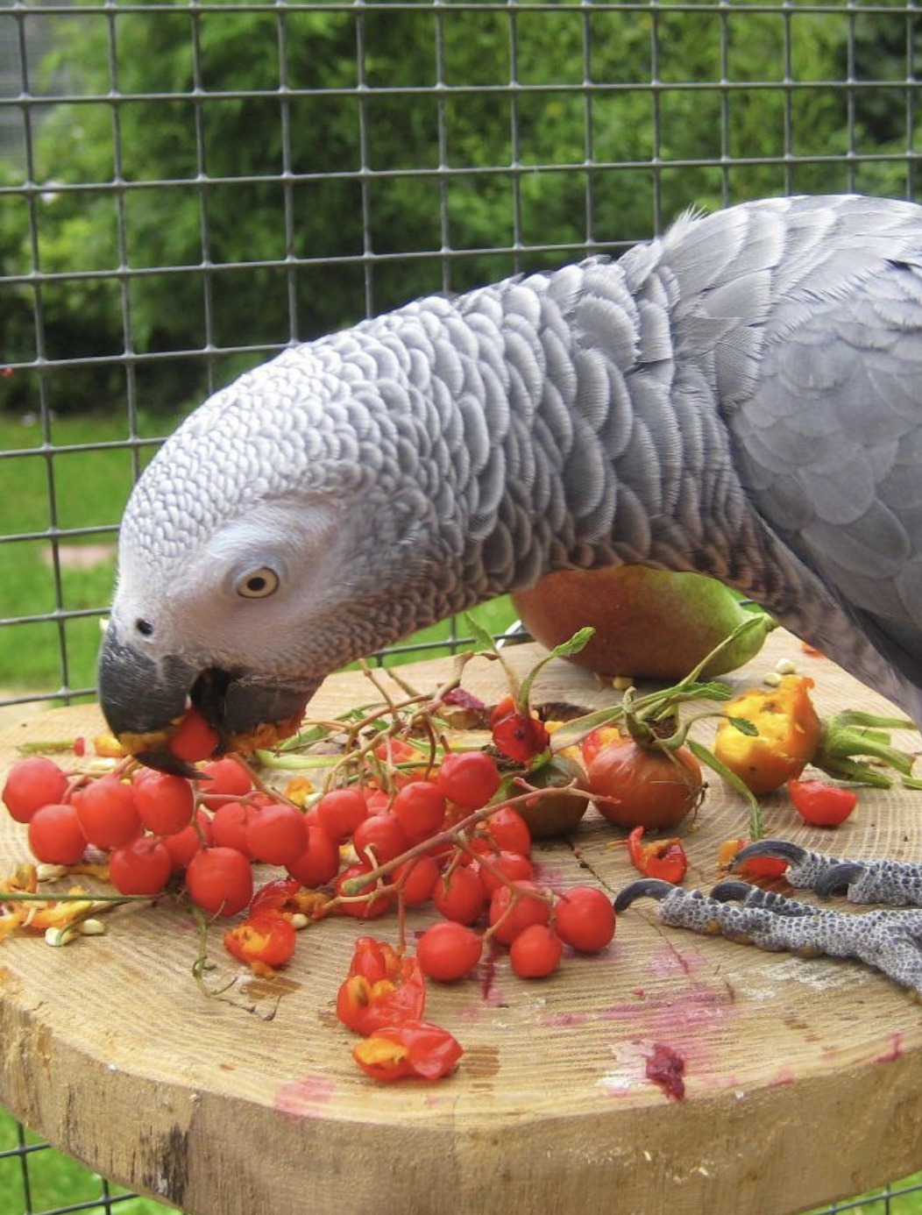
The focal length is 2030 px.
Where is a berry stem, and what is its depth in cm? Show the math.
Location: (444, 837)
Edge pixels: (343, 888), (571, 784)
Apparent size = √((571 - 343)² + (888 - 784)²) = 251 px
True size ≈ 3.7 cm
Distance from the camera = focal length · true size / apparent size = 2030 · 3.7 / 251 = 29.9 cm
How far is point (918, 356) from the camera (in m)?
0.306
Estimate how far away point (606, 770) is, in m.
0.331
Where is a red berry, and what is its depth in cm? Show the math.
Location: (107, 812)
Edge pixels: (94, 781), (122, 843)
Apparent size = √((122 - 94)² + (843 - 781)²) = 68 px
True size ≈ 1.0 cm
Distance from the camera = focal length · true size / apparent size = 2030 · 1.0 / 68 = 29.9 cm
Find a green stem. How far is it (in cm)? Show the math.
Location: (734, 783)
Edge pixels: (695, 739), (764, 834)
Apparent size = √((764 - 695)² + (834 - 739)²) = 117 px
True size ≈ 1.9 cm
Distance from the camera = focal length · true size / apparent size = 2030 · 1.9 / 117 = 33.0 cm
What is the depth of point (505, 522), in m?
0.306
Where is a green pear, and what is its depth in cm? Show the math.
Location: (641, 621)
Edge pixels: (515, 604), (765, 635)
Apparent size = √((765 - 515)² + (635 - 604)²) = 252 px
True size ≈ 4.8 cm
Distance from the camera = focal length · true size / apparent size = 2030 · 4.8 / 252 = 38.7 cm
